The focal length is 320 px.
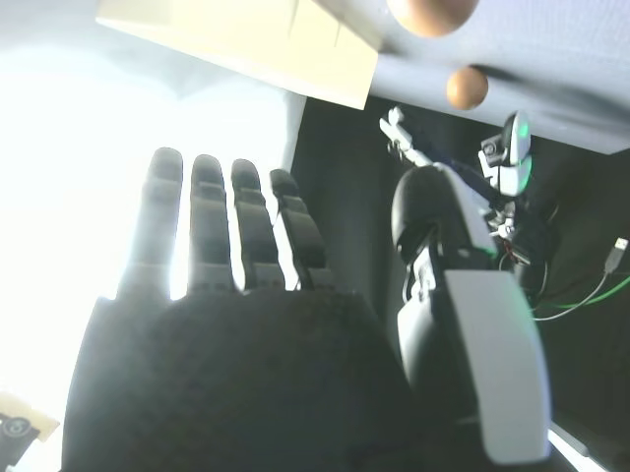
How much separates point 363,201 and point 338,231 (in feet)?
0.337

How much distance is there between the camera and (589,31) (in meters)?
0.171

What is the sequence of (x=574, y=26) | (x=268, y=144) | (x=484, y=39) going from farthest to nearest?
(x=268, y=144) → (x=484, y=39) → (x=574, y=26)

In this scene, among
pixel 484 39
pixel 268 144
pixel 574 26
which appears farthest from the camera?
pixel 268 144

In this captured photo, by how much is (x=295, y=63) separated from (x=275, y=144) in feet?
1.544

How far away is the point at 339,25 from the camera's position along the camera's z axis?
29.3cm

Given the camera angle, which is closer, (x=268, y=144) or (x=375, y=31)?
(x=375, y=31)

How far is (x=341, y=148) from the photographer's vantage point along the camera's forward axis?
0.826 metres

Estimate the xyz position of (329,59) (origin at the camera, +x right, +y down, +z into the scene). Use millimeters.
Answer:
(13, -194, 308)

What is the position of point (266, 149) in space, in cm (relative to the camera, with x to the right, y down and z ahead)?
(-11.4, -23.4, 70.9)

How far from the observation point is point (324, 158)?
83.0 centimetres

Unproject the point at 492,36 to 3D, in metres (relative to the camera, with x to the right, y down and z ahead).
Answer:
(0.130, -0.161, 0.222)

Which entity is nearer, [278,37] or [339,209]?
[278,37]

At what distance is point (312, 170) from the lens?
0.833 meters

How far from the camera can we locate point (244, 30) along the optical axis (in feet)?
0.694

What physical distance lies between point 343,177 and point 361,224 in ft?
0.439

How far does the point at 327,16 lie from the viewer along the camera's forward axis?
274 millimetres

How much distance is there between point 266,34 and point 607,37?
0.220 meters

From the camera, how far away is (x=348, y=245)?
814 millimetres

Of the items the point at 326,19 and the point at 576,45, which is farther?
the point at 326,19

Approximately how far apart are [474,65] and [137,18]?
302mm

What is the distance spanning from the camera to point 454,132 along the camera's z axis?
78.9cm

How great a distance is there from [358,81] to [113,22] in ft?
0.888
